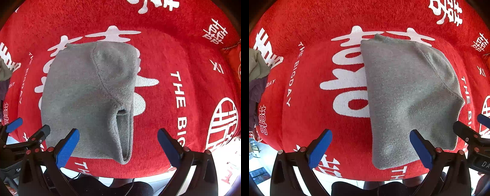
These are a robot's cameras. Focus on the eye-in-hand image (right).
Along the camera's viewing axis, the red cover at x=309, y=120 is 21.9 cm out.
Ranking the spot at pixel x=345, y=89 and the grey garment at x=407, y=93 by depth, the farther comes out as the spot at pixel x=345, y=89.
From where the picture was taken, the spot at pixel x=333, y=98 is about 22.0 cm away.
